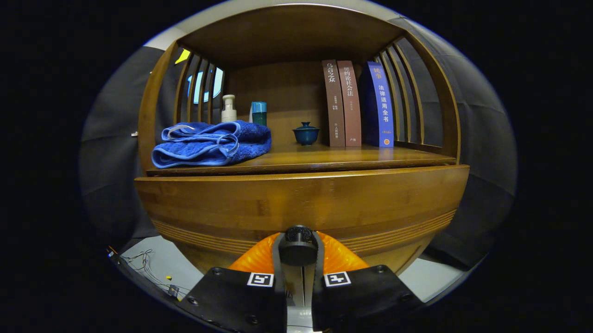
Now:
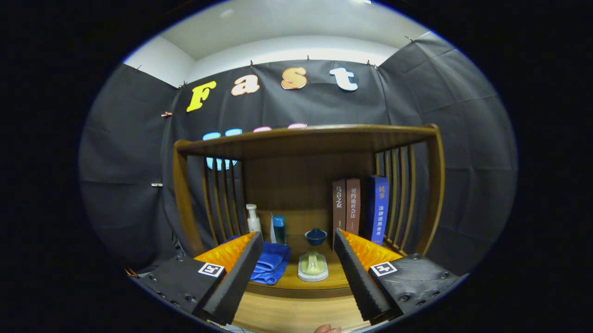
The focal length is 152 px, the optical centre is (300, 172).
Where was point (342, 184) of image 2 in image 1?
[332, 62]
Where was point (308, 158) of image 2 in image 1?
[296, 63]
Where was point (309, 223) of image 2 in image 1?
[297, 122]
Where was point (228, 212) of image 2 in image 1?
[201, 105]
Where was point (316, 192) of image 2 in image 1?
[305, 92]
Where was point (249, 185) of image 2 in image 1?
[231, 92]
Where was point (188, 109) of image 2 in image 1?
[178, 61]
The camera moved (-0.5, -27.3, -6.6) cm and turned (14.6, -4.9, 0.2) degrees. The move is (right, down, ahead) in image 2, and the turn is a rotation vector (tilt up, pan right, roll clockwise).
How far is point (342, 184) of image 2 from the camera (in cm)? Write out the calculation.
Same point in image 1: (332, 62)
Lens distortion: too large to triangulate
Estimated depth ≈ 39.8 cm
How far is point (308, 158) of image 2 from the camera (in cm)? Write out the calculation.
Same point in image 1: (296, 63)
Lens distortion: too large to triangulate
Estimated depth ≈ 57.0 cm
